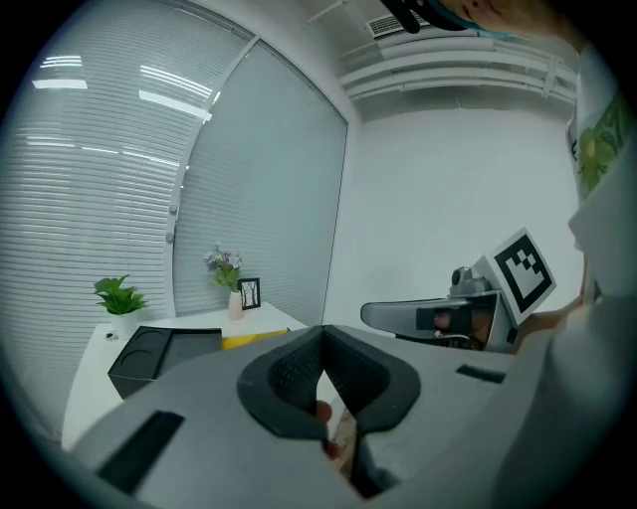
Query: In this picture, how far from the camera is pixel <388, 252>?
Result: 114.0 centimeters
Query: Find the depth of pixel <431, 231>.
Result: 99.7 centimeters
Query: What is the distance between the camera and pixel <406, 353>?
Result: 6.1 centimeters
Query: Distance of pixel <308, 257> relative to pixel <388, 252>?
Result: 64.0 centimeters
Query: So is pixel <406, 124> further from the camera than 80 centimeters, would you say? Answer yes or no.
Result: yes
Query: Give an estimate of the distance between pixel <431, 231> and pixel <406, 124>.
Result: 116.9 centimeters
